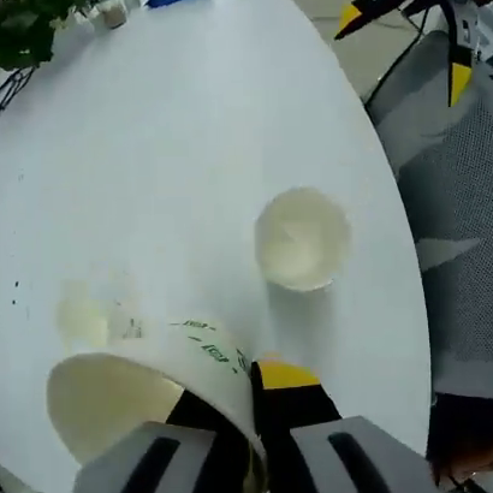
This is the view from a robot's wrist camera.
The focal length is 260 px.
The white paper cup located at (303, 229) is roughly 6.8 centimeters across.
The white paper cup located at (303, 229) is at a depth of 18.4 centimeters.
